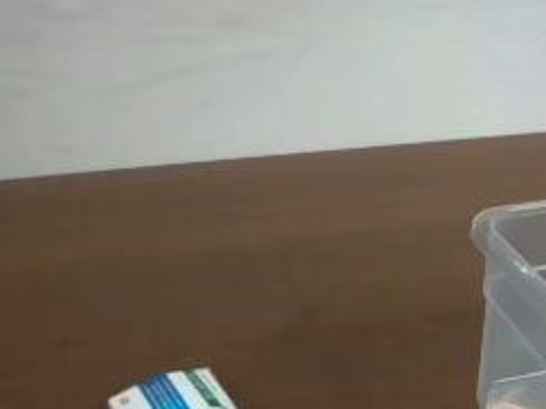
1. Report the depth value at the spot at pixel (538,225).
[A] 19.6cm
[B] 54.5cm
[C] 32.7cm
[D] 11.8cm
C
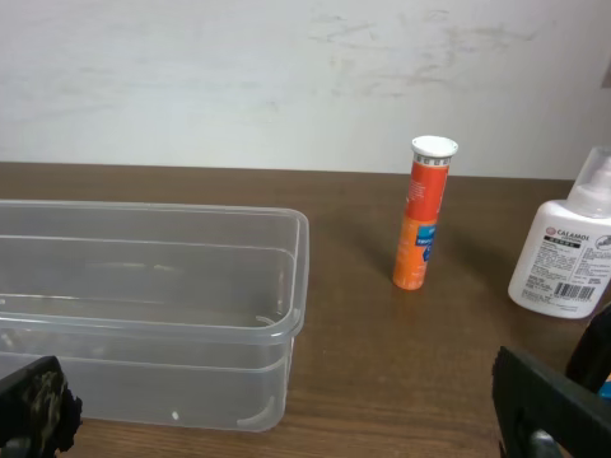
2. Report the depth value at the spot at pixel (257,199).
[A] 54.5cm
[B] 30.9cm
A
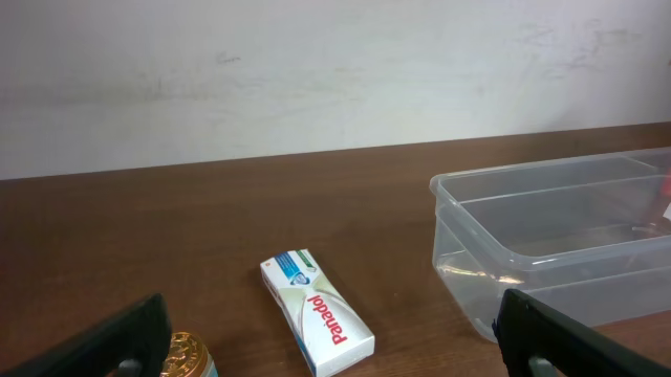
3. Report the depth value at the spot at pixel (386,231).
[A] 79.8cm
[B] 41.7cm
B
